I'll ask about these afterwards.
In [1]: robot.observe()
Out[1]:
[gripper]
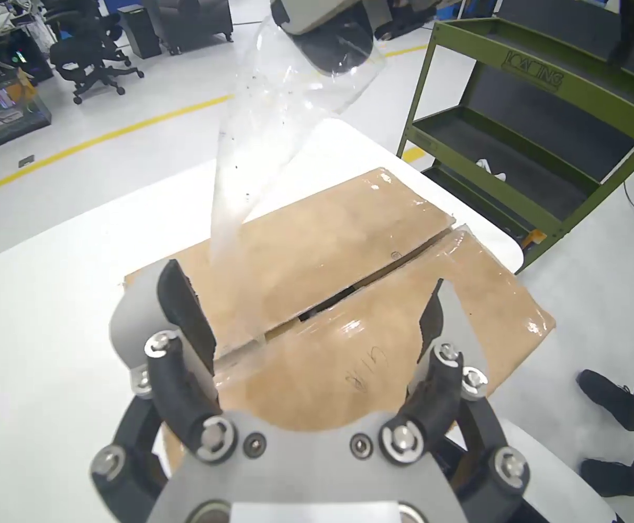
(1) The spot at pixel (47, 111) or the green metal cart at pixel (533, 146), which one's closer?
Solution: The green metal cart at pixel (533, 146)
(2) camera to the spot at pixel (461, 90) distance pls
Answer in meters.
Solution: Approx. 2.28 metres
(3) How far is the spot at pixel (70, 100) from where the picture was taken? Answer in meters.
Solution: Approx. 2.08 metres
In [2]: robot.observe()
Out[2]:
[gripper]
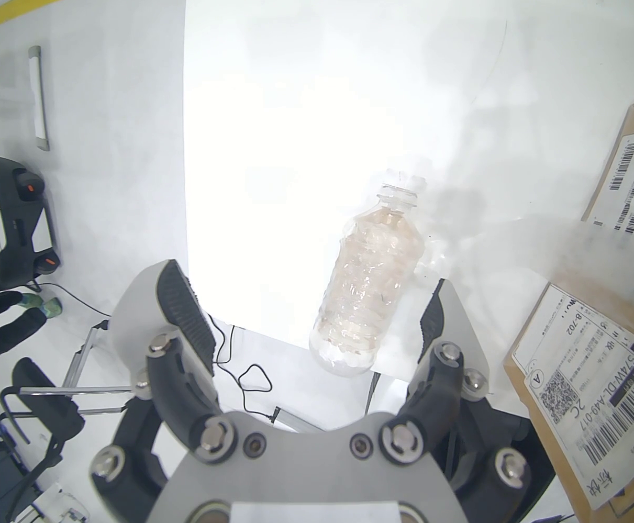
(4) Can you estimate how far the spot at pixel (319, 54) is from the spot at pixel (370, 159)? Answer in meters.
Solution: Approx. 0.10 metres
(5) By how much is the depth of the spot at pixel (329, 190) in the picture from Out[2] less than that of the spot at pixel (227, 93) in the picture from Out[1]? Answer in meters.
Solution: 1.89 metres
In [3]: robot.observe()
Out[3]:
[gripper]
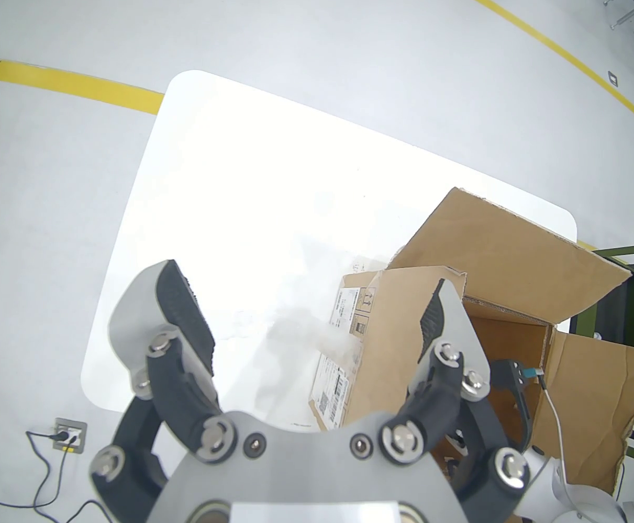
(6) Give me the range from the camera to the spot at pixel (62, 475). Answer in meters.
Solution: Approx. 0.75 metres
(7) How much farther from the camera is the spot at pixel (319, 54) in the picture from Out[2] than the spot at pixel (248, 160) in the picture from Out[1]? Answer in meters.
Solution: 0.10 metres
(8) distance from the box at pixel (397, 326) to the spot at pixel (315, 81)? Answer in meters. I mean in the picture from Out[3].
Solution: Approx. 1.29 metres
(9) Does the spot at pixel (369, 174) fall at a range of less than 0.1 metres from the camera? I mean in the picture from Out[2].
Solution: No
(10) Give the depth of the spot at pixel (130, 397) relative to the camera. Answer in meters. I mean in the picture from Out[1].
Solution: Approx. 0.31 metres
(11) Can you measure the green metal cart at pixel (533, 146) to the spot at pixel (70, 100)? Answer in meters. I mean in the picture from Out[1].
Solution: Approx. 3.46 metres
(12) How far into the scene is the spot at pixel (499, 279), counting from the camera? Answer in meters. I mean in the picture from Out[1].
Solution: Approx. 0.23 metres
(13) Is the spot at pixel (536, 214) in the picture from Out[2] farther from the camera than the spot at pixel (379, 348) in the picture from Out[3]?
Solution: No
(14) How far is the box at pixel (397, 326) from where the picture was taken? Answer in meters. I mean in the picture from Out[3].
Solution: Approx. 0.25 metres
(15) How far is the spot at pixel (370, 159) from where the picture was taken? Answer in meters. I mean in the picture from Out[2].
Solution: Approx. 0.22 metres
